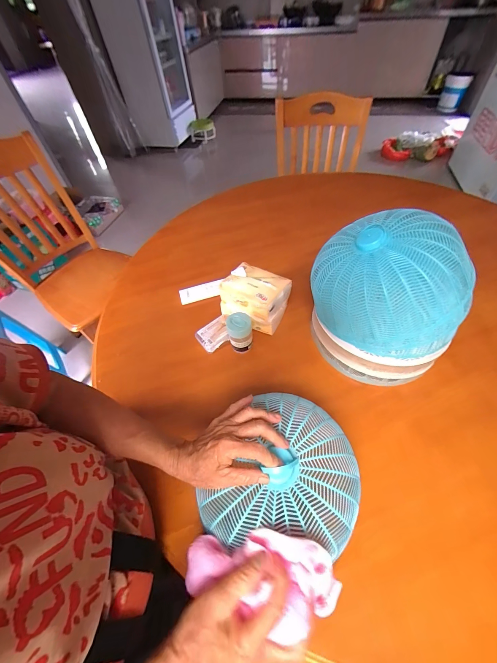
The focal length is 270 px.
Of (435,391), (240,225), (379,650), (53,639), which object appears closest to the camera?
(53,639)

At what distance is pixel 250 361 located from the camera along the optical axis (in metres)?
0.548

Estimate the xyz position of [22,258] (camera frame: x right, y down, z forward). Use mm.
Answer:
(-984, -326, 1195)

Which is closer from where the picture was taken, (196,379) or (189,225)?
(196,379)

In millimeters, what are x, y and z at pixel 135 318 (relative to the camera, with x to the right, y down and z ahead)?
(-268, -33, 647)

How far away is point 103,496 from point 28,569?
10.8cm

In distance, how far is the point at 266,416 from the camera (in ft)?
1.200

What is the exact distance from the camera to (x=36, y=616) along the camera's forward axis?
0.631 ft

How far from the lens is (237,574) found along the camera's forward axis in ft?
0.914

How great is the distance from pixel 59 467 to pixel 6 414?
0.215ft

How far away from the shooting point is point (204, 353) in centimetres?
56.7

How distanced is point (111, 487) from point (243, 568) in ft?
0.561

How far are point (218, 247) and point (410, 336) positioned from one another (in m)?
0.568

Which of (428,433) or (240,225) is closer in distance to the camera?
(428,433)

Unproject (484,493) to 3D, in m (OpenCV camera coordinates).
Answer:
(0.341, 0.231, 0.388)

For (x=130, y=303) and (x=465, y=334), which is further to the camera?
(x=130, y=303)

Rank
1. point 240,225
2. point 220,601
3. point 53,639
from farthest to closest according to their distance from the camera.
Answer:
1. point 240,225
2. point 220,601
3. point 53,639

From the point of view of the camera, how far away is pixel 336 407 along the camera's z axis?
18.89 inches

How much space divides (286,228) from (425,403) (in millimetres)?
595

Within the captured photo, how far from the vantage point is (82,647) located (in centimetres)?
21.6

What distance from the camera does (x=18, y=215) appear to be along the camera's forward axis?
1.154m

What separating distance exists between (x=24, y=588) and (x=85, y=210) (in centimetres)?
252.3

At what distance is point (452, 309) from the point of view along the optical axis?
367 millimetres
